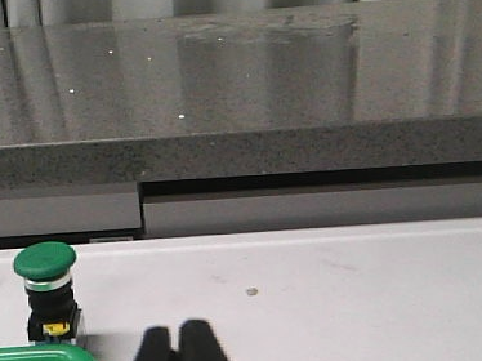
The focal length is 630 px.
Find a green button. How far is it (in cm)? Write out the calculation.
Location: (44, 261)
Edges: (14, 261), (74, 261)
Size in the image = 74 - 14 = 60 px
Actual size ≈ 3.7 cm
Distance = focal length * actual size / size in the image = 630 * 3.7 / 60 = 38.9 cm
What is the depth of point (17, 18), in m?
1.093
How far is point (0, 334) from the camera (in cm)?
45.3
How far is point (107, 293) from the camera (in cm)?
49.3
